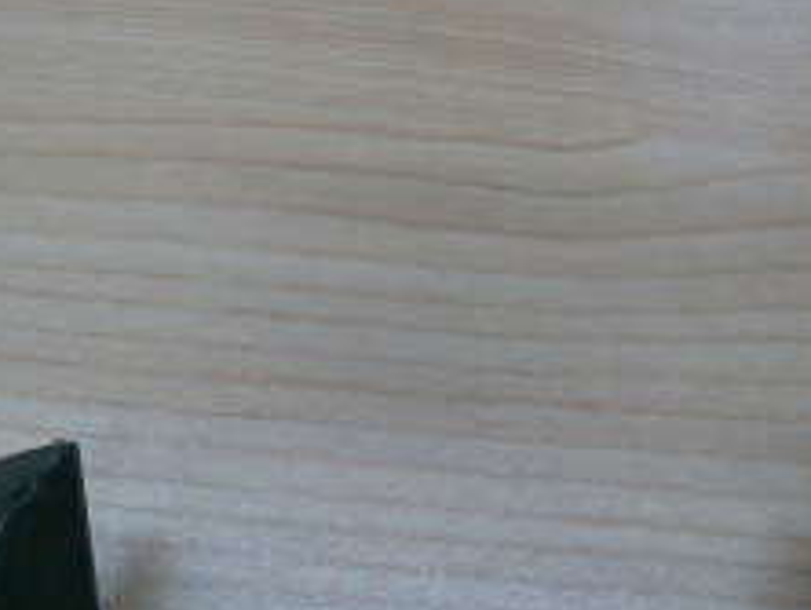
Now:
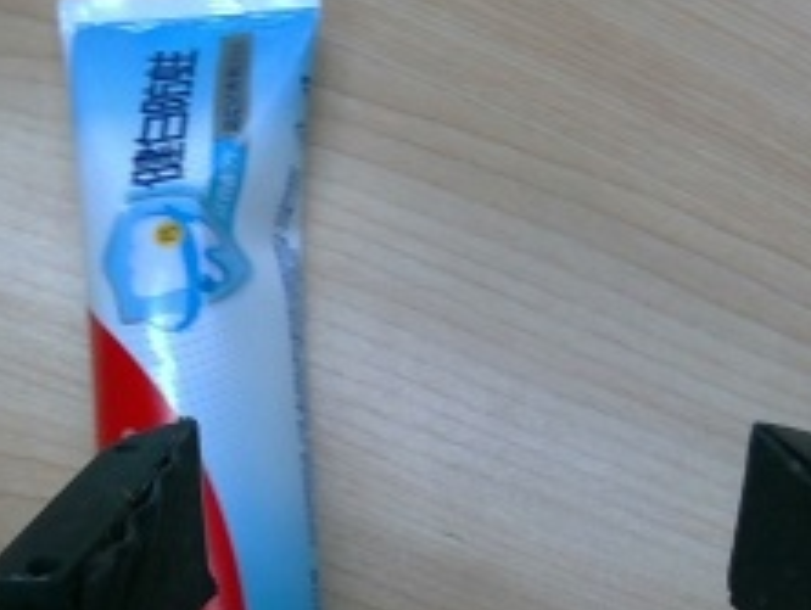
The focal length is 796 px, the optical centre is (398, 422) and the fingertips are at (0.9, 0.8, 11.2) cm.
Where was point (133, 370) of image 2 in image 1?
out of view
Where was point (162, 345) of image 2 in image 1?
out of view
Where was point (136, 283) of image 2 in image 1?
out of view
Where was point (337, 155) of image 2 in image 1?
out of view
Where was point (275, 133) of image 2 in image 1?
out of view
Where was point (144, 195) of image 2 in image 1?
out of view
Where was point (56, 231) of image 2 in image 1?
out of view
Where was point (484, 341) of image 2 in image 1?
[58, 368]
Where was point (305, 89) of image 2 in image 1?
out of view
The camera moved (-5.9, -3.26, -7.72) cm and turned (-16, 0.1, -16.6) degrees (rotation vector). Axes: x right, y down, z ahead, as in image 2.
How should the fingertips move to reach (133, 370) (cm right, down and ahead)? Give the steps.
In image 1: out of view, so can't triangulate
Depth ≈ 14.6 cm
Right of the camera = (x - centre x) × depth / focal length = (133 - 398) × 14.6 / 796 = -4.9 cm
Down from the camera = (y - centre y) × depth / focal length = (370 - 422) × 14.6 / 796 = -1.0 cm
Offset = (right, down, depth) - fingertips = (-4.9, -1.0, 14.6) - (0.9, 0.8, 11.2) = (-5.8, -1.8, 3.4) cm
Between the fingers? no
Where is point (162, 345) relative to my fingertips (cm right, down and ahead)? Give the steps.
In image 1: out of view, so can't triangulate
Depth ≈ 14.5 cm
Right of the camera = (x - centre x) × depth / focal length = (162 - 398) × 14.5 / 796 = -4.3 cm
Down from the camera = (y - centre y) × depth / focal length = (345 - 422) × 14.5 / 796 = -1.4 cm
Offset = (right, down, depth) - fingertips = (-4.3, -1.4, 14.5) - (0.9, 0.8, 11.2) = (-5.2, -2.2, 3.3) cm
Between the fingers? no
